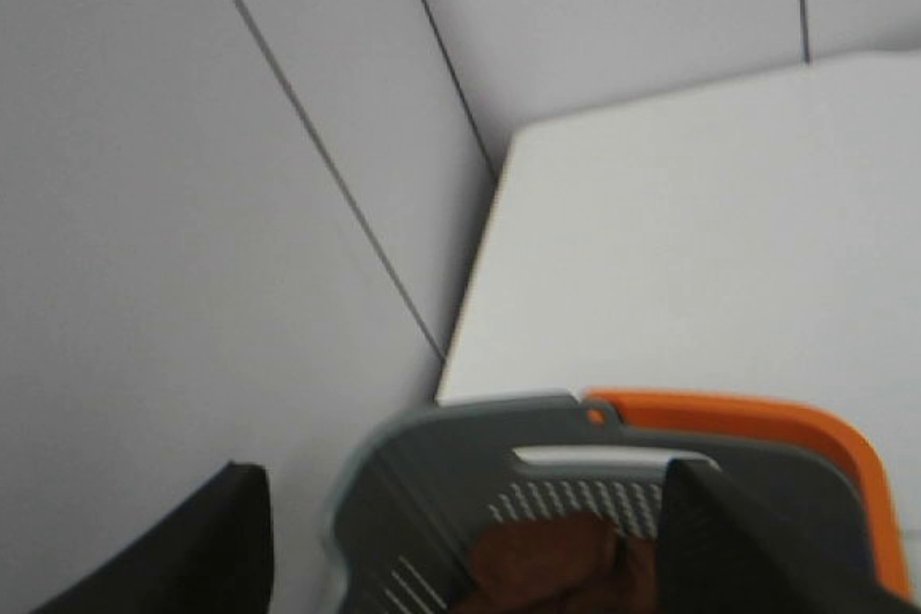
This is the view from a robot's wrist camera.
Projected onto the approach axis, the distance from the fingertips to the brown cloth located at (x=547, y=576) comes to 27.1 centimeters.
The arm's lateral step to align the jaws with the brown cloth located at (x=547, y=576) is 5.4 centimeters right.
